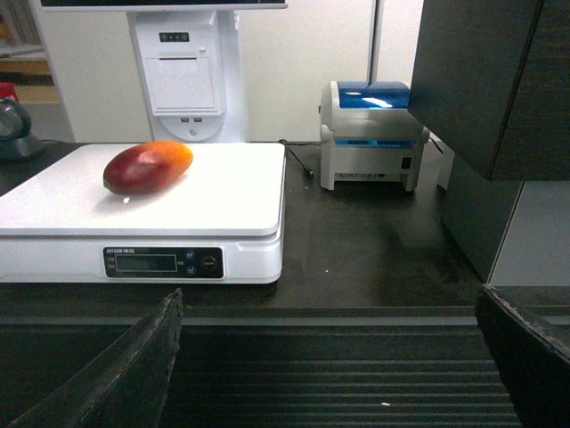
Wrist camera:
Please, the length of the mango at (147, 167)? Report lengths in mm. No need to be exact. Format: JSON

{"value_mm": 111}

Let's figure out how wide the mango at (147, 167) is. Report lengths in mm. No need to be exact. Format: JSON

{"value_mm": 61}

Farther one, the mango at (147, 167) or the dark cabinet at (491, 81)? Format: JSON

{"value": "mango"}

